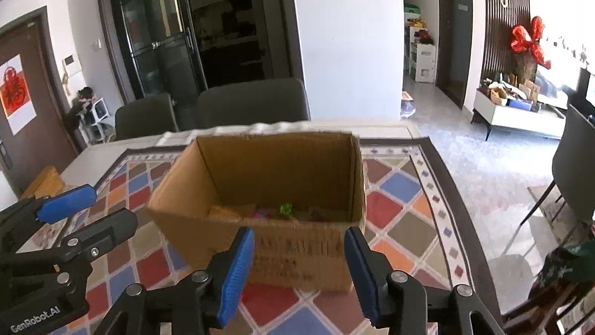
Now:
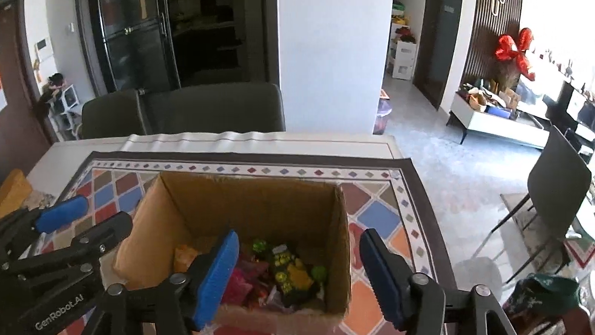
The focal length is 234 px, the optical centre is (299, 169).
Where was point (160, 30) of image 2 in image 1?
[187, 44]
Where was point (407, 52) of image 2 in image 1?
[427, 55]
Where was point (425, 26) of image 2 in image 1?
[441, 27]
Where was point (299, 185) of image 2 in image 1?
[318, 137]
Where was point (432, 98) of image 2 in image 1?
[456, 99]
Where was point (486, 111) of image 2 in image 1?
[508, 105]
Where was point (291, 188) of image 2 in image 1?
[311, 140]
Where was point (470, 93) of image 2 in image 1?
[490, 88]
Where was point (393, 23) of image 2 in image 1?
[411, 26]
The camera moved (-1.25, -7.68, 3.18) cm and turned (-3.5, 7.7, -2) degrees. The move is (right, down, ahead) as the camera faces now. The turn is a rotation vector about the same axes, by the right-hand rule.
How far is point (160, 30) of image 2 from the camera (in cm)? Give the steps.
Same point in image 1: (187, 44)
Lens distortion: too large to triangulate
Depth ~ 110.6 cm
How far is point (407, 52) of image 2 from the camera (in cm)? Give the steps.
Same point in image 1: (427, 55)
Lens distortion: too large to triangulate
Depth ~ 277.3 cm
